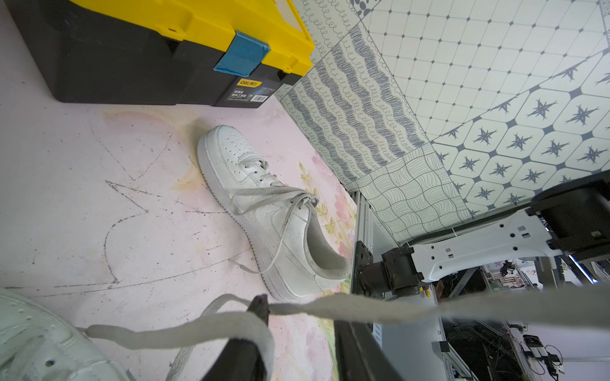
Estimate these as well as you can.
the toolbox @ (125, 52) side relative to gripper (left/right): left
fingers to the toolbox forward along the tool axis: 17 cm
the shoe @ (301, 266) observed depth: 28 cm
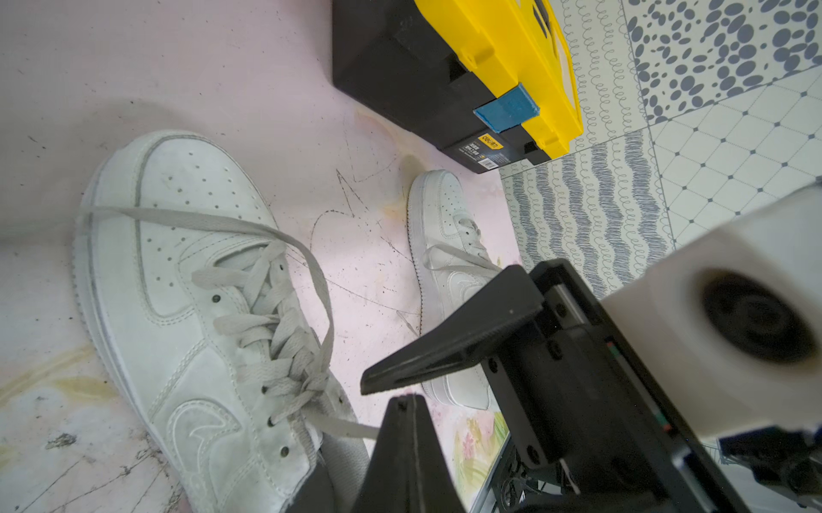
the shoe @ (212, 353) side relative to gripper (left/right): left
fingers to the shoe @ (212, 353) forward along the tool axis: 5 cm
